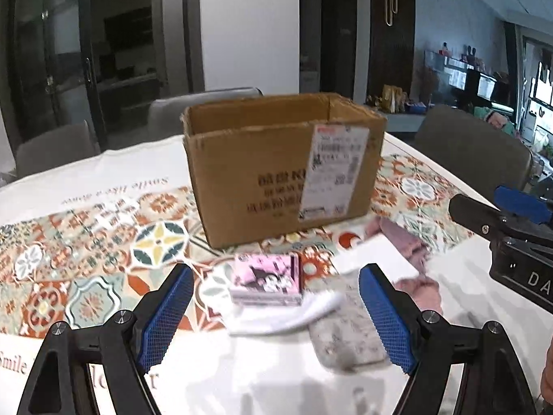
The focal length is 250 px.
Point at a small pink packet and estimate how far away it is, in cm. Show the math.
Position in the image: (264, 278)
Opposite edges: (233, 279), (300, 279)
Apparent size = 300 − 233 = 67 px
True size ≈ 6.7 cm
Depth = focal length × true size ÷ apparent size = 250 × 6.7 ÷ 67 = 25.0 cm
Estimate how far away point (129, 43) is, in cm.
251.9
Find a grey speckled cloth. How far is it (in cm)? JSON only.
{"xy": [345, 339], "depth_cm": 18.1}
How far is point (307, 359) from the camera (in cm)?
19.3
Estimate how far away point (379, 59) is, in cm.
223.3
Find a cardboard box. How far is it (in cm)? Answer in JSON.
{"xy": [259, 181], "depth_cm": 26.8}
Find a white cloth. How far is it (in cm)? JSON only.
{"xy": [273, 318], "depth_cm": 22.2}
